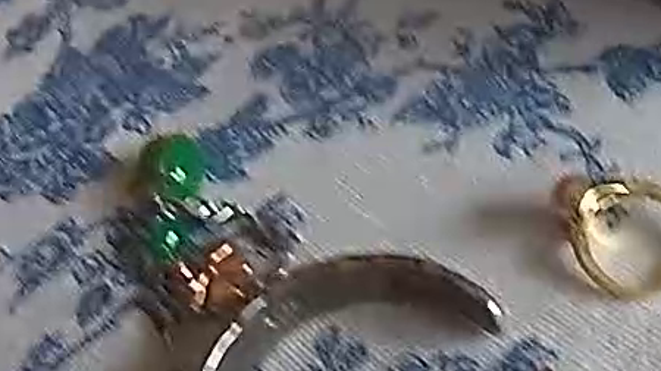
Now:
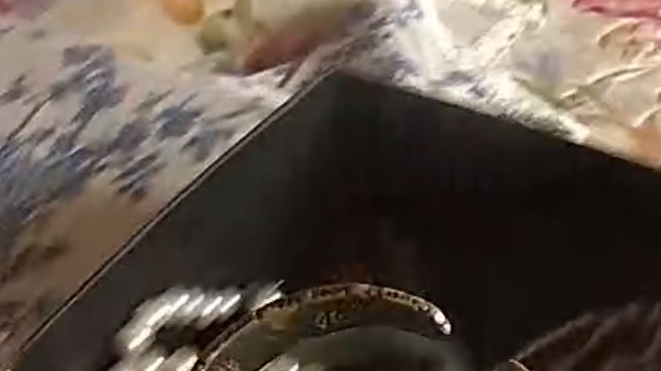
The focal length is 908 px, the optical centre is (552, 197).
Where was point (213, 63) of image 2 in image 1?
out of view
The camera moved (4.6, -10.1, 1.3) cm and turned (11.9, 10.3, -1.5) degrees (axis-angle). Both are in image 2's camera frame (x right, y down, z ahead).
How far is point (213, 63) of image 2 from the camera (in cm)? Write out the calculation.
In image 1: out of view, so can't triangulate
Estimated depth: about 83.2 cm
